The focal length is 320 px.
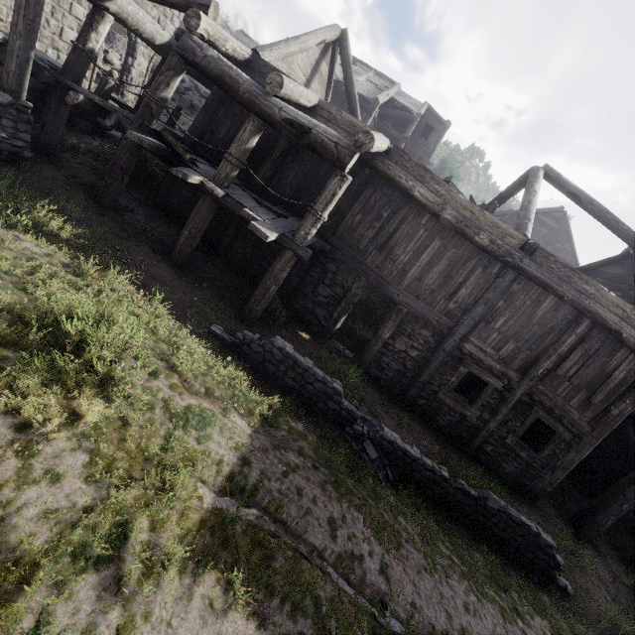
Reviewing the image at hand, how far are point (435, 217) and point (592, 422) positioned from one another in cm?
736

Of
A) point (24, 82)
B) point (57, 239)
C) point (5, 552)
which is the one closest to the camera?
point (5, 552)

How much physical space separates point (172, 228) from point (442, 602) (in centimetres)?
1038

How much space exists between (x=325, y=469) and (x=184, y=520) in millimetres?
2562

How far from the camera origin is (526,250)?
8.60 m

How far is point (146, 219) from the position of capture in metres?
8.88

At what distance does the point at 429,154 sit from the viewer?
80.1 ft

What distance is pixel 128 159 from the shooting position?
25.0 ft

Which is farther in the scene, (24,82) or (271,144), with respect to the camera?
(271,144)

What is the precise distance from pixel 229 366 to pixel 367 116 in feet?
66.9

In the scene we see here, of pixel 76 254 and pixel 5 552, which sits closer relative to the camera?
pixel 5 552

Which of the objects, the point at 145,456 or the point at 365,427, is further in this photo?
the point at 365,427

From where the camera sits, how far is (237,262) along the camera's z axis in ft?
32.8

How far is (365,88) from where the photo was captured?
67.6 feet

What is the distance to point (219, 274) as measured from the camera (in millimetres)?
9117

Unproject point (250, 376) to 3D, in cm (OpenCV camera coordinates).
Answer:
(-130, 114, 615)

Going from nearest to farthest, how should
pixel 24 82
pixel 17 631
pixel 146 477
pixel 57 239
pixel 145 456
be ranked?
pixel 17 631 < pixel 146 477 < pixel 145 456 < pixel 57 239 < pixel 24 82

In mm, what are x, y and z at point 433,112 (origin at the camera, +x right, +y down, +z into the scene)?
(8584, -15215, 23578)

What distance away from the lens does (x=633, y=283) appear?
10797 millimetres

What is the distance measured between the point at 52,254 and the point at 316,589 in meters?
6.36

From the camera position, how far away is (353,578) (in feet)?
13.8

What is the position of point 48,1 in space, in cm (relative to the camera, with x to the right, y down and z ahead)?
(-864, -1014, 1019)

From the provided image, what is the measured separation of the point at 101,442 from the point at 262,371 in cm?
335
